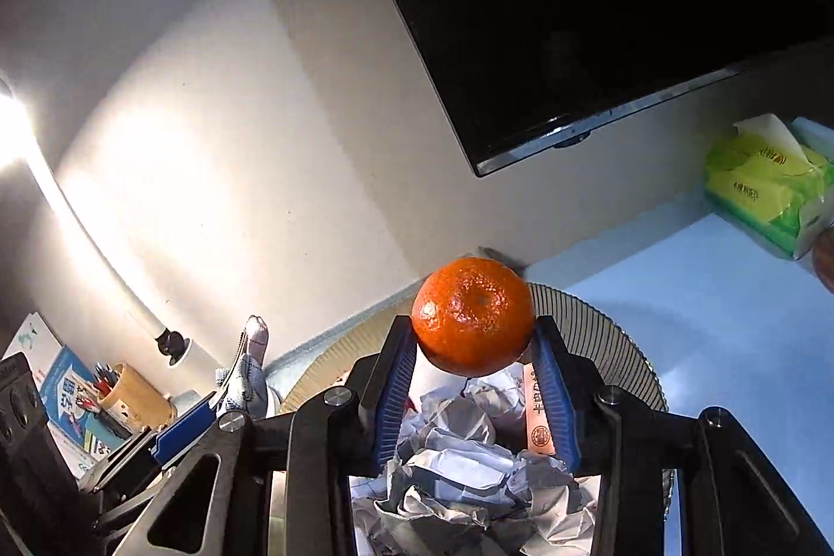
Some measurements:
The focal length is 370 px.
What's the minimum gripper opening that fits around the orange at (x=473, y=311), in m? Close to 0.039 m.
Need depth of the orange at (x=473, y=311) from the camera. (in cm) It's roughly 10.9 cm from the lens.
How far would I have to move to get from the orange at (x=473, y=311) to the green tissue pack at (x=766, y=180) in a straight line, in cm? About 29.8 cm, straight-line.
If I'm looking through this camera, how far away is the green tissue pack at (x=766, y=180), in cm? Around 23.9 cm.
